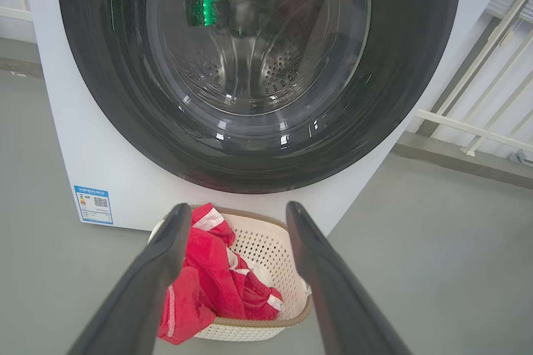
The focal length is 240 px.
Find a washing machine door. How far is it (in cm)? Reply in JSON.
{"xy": [257, 166], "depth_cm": 42.8}
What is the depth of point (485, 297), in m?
0.722
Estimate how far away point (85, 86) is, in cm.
37.1
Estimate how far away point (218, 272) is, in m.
0.449
